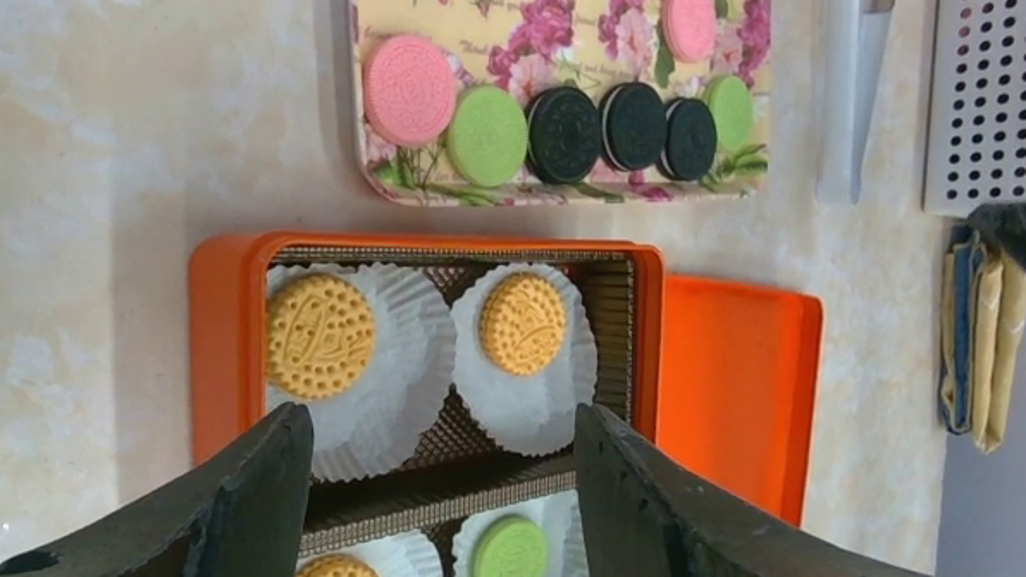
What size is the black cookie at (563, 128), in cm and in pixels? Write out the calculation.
Physical size ≈ 4.5 cm
Edges: (562, 86), (566, 183)
Apparent size = √((566 − 562)² + (183 − 86)²) = 97 px
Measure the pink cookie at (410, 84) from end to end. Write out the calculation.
Physical size ≈ 4.5 cm
Edges: (410, 35), (410, 145)
Apparent size = 145 − 35 = 110 px
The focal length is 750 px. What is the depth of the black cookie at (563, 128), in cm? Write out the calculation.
Distance = focal length × physical size ÷ apparent size = 750 × 4.5 ÷ 97 = 34.8 cm
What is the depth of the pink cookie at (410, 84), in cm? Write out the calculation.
Distance = focal length × physical size ÷ apparent size = 750 × 4.5 ÷ 110 = 30.7 cm
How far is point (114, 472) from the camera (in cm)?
26.2
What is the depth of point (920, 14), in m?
0.616
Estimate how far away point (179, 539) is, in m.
0.081
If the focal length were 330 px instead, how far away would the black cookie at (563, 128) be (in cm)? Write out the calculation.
Distance = focal length × physical size ÷ apparent size = 330 × 4.5 ÷ 97 = 15.3 cm
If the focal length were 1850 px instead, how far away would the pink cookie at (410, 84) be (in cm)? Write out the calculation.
Distance = focal length × physical size ÷ apparent size = 1850 × 4.5 ÷ 110 = 75.7 cm
